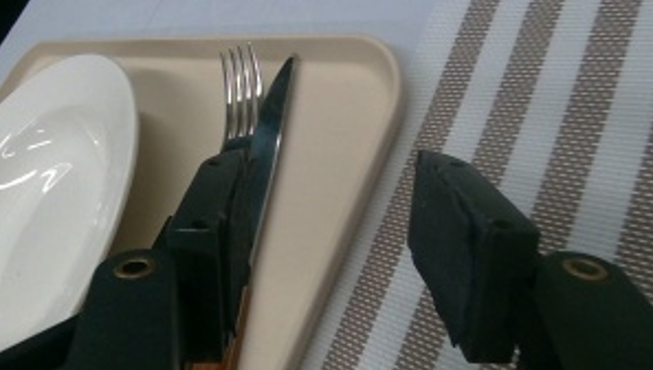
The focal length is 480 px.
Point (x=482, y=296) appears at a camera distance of 75mm.
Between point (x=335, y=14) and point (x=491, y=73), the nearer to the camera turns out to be point (x=491, y=73).
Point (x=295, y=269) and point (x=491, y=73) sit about 98mm from each other.
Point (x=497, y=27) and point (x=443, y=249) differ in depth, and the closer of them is point (x=443, y=249).
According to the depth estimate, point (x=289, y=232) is 182mm from the camera.
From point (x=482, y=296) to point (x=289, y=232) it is 113mm.
